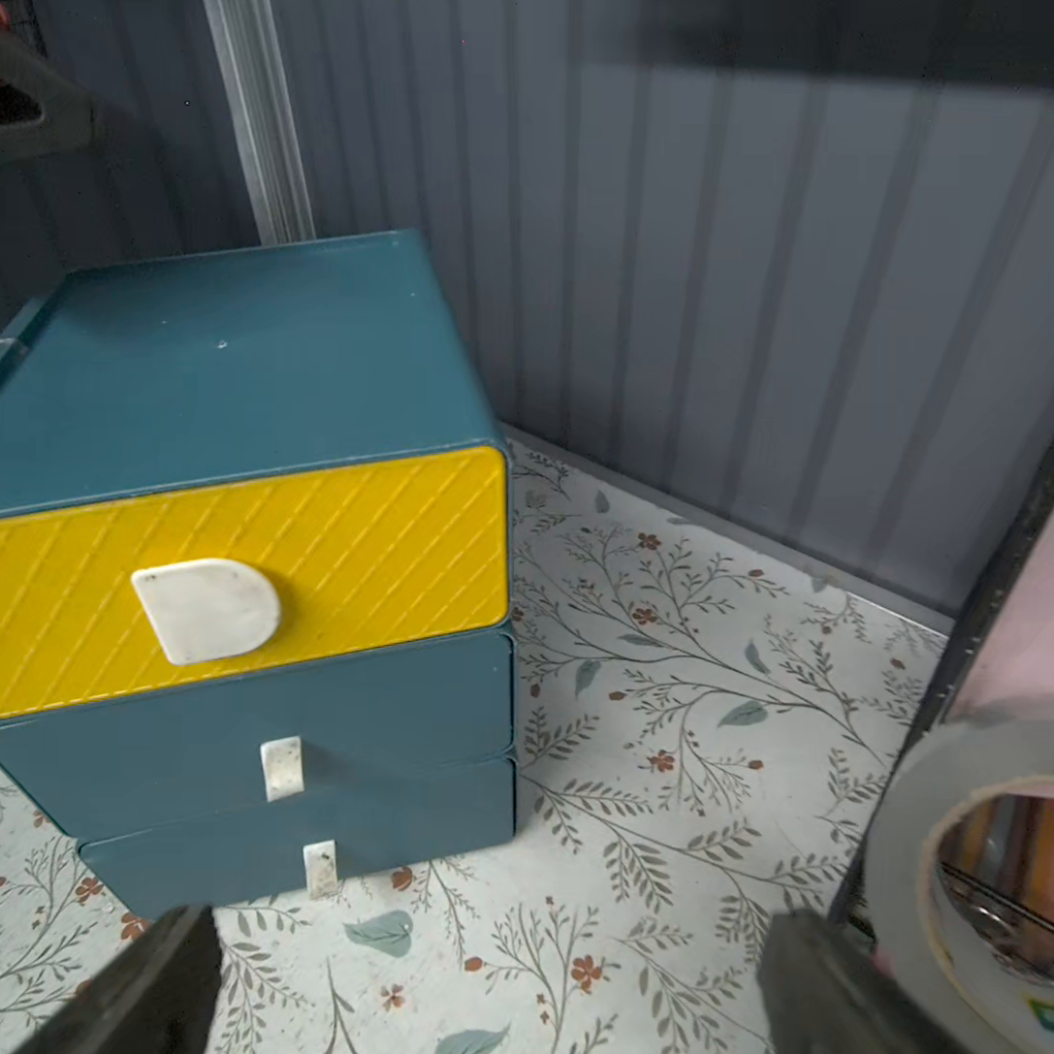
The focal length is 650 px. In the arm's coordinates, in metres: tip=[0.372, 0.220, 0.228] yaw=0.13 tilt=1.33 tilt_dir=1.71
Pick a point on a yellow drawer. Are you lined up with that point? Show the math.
Yellow drawer: at (4, 599)
Going straight down, the gripper lands: below the picture
Offset right in the picture ≈ -0.145 m
Offset up in the picture ≈ 0.098 m
Picture right, in the arm's axes = (cos(yaw), sin(yaw)) = (cos(0.13), sin(0.13)) = (0.992, 0.130)
Picture up, in the arm's axes = (-sin(yaw), cos(yaw)) = (-0.130, 0.992)
Move = offset right × picture right + offset up × picture up = -0.145 × (0.992, 0.130) + 0.098 × (-0.130, 0.992) = (-0.157, 0.078) m
New position = tip + move = (0.372, 0.220) + (-0.157, 0.078) = (0.215, 0.298) m
Length of the move = √((-0.157)² + 0.078²) = 0.175 m
Lined up (within 0.02 m)? 0.175 ≥ 0.02, so no
